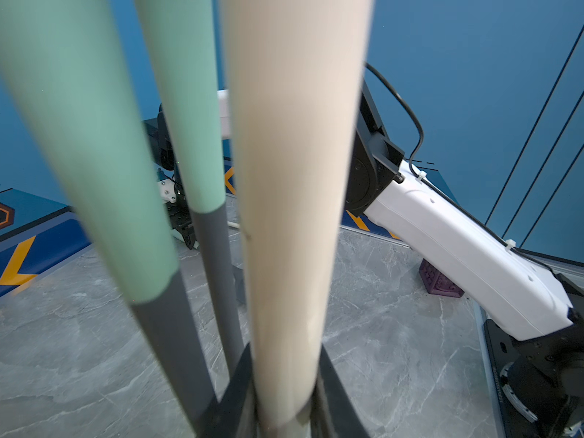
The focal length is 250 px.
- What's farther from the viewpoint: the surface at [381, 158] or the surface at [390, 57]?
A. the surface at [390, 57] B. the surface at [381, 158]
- A
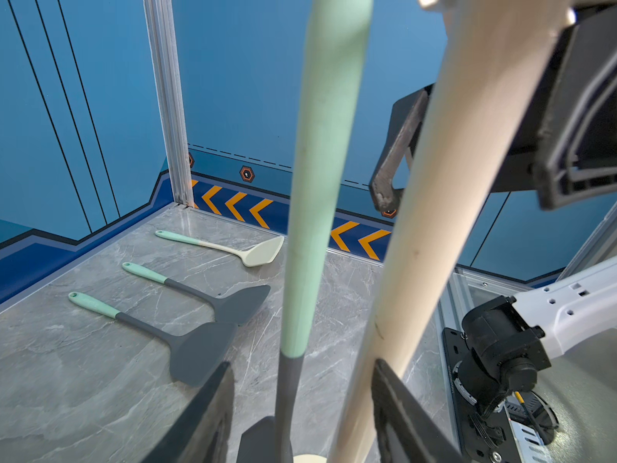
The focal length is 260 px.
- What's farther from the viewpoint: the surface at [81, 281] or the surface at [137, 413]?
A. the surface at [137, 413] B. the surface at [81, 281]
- B
